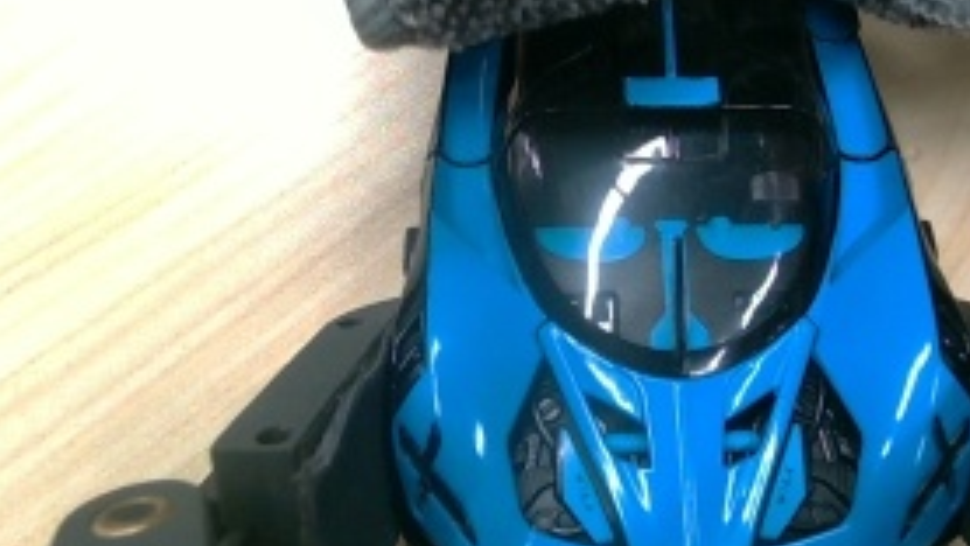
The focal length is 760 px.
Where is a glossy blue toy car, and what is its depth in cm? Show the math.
Location: (684, 421)
Edge pixels: (393, 391), (959, 314)
Apparent size = √((959 − 393)² + (391 − 314)²) = 571 px
Actual size ≈ 6.1 cm
Distance = focal length × actual size ÷ apparent size = 760 × 6.1 ÷ 571 = 8.1 cm
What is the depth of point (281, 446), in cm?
6.2
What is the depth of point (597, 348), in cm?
8.0
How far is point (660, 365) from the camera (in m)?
0.079
